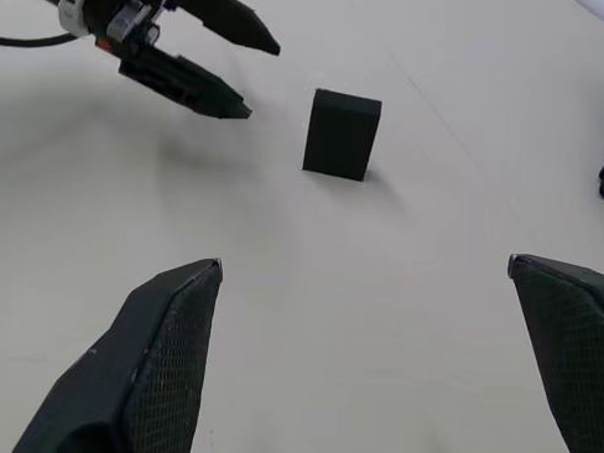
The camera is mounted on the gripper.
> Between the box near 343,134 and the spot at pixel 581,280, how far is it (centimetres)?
Somewhere around 24.2 centimetres.
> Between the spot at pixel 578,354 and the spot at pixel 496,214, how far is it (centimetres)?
Somewhere around 27.1 centimetres.
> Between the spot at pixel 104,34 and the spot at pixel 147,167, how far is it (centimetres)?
Somewhere around 7.9 centimetres.
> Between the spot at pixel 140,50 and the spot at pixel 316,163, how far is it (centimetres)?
Somewhere around 12.6 centimetres.
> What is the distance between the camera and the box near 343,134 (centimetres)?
That's 31.0 centimetres.
